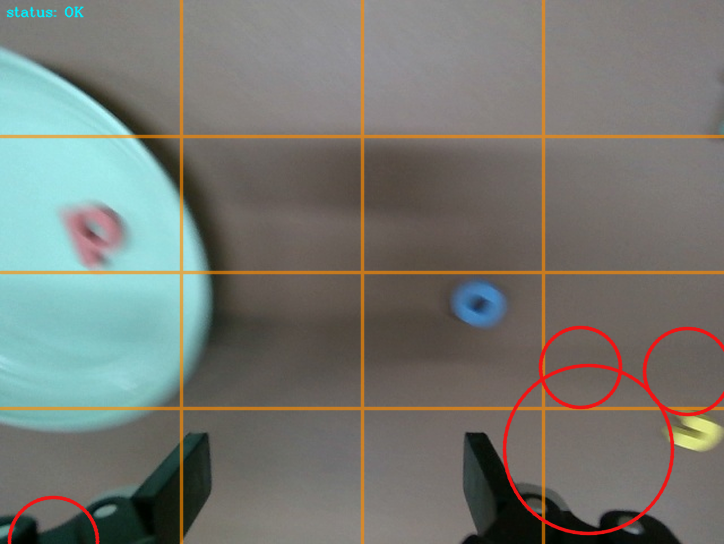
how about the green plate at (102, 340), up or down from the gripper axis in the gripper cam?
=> up
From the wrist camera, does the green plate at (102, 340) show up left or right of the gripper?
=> left
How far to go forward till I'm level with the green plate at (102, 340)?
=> approx. 8.6cm
